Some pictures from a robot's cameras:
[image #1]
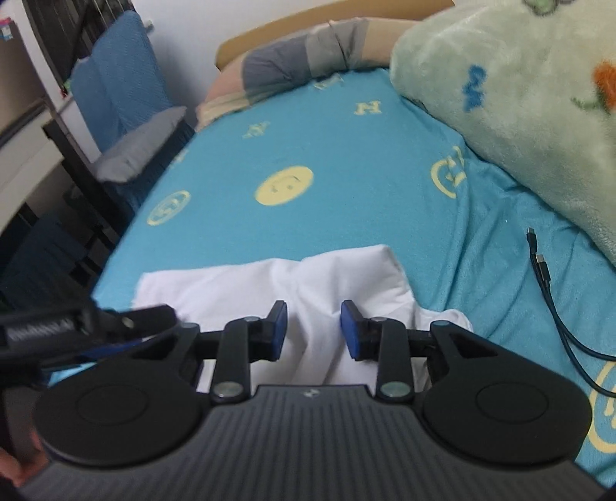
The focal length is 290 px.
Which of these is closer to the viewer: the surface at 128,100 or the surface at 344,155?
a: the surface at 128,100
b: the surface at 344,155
b

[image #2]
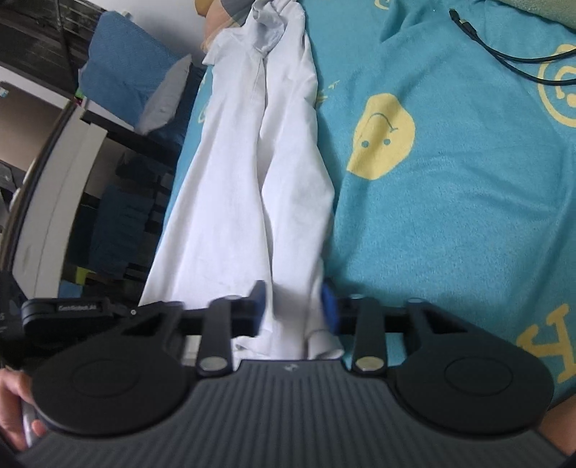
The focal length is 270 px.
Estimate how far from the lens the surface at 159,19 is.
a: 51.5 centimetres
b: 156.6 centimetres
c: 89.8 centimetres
c

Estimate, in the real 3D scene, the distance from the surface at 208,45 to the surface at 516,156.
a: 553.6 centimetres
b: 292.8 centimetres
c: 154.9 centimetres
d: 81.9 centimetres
d

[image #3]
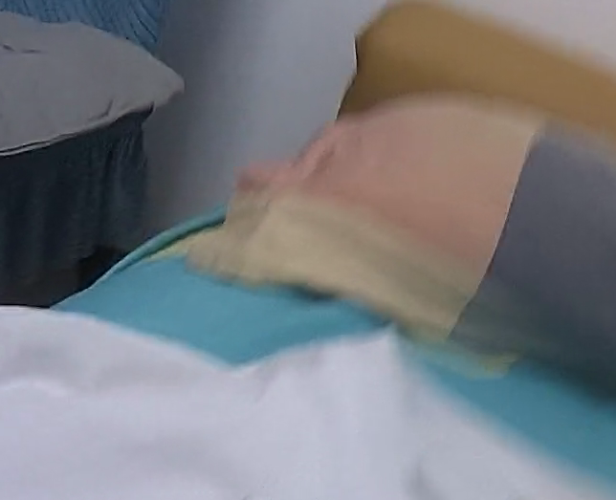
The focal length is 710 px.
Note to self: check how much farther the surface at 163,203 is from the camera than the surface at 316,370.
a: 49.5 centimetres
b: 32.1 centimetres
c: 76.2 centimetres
c

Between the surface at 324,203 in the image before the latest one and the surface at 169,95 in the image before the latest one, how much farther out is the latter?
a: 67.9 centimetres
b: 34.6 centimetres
a

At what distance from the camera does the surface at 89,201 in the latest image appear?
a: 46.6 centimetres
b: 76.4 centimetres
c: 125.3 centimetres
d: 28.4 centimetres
b

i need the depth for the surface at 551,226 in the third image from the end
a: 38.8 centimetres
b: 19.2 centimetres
b

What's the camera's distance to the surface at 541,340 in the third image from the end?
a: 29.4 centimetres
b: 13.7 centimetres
b

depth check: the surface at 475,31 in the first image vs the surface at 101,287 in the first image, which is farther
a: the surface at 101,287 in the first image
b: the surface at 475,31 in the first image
a

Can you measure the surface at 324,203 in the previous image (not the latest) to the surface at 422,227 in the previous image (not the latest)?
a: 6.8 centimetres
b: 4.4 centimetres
a

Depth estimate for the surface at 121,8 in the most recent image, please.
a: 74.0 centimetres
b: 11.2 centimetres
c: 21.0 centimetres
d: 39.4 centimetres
a

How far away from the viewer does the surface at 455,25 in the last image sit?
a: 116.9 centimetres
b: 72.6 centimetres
b

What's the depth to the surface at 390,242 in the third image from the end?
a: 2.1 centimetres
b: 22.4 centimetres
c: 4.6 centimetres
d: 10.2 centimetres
b

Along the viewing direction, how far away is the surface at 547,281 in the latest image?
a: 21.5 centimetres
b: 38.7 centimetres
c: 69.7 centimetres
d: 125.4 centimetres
b

